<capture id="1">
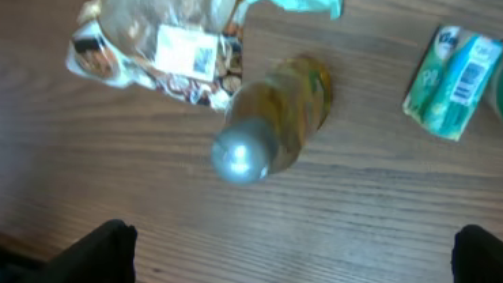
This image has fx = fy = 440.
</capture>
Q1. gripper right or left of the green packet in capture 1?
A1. Left

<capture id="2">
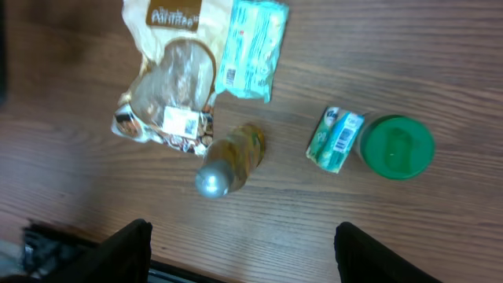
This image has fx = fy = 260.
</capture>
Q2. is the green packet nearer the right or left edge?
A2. Right

